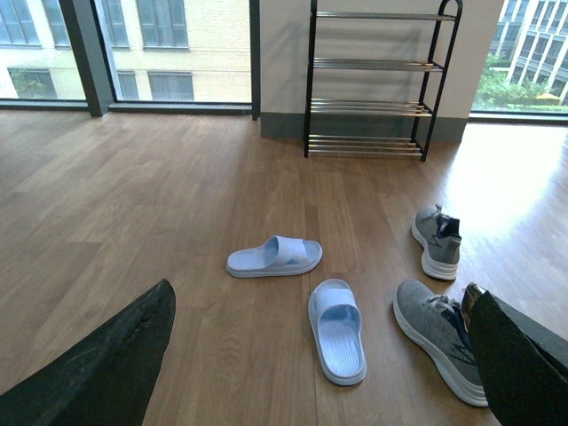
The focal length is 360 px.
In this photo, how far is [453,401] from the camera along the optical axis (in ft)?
1.906

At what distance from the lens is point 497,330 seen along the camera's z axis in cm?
8.4

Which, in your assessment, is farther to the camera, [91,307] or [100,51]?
[100,51]

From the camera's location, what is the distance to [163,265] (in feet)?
2.815

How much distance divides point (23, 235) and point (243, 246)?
0.609 meters

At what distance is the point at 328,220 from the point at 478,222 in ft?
1.457

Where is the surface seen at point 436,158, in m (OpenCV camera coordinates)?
(0.618, -0.239, 1.426)

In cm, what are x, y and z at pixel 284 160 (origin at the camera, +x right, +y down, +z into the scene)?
(0.4, -22.5, 139.2)

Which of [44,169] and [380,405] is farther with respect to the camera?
[44,169]

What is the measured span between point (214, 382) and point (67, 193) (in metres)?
0.888

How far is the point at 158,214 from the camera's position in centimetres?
105.9

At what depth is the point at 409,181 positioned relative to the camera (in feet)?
4.114

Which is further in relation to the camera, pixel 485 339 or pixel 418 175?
pixel 418 175

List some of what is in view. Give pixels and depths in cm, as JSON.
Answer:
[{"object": "lengthwise slide", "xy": [336, 331], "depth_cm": 66.7}]

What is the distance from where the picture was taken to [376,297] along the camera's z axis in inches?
30.74

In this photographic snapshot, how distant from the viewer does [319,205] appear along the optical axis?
1108 millimetres

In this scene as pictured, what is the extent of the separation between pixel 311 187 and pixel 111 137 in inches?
38.72

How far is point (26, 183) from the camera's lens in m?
1.212
